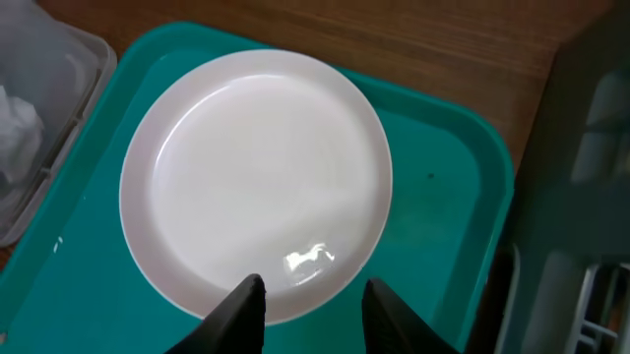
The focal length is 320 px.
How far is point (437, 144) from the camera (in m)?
0.22
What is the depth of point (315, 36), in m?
0.26
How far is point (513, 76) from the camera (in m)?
0.23
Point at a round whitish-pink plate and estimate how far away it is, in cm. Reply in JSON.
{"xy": [250, 182], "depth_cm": 23.0}
